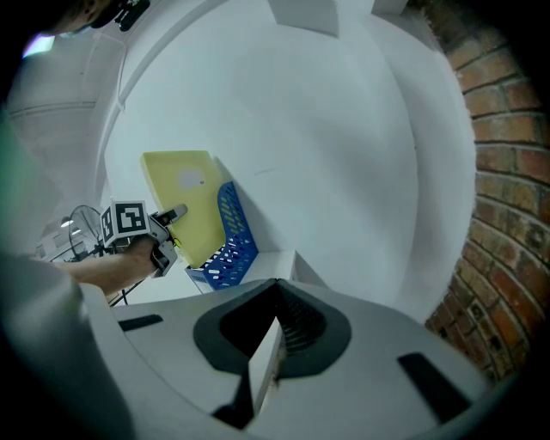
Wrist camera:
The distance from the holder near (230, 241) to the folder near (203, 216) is 118 millimeters.
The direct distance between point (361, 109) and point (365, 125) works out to 48 millimeters.
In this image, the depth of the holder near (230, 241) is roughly 403 millimeters.
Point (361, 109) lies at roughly 266 millimeters from the camera.
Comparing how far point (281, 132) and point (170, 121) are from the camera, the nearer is point (281, 132).
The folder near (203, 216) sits 342 millimeters from the camera.
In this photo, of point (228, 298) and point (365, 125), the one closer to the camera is point (228, 298).
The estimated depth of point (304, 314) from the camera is 69 millimeters.
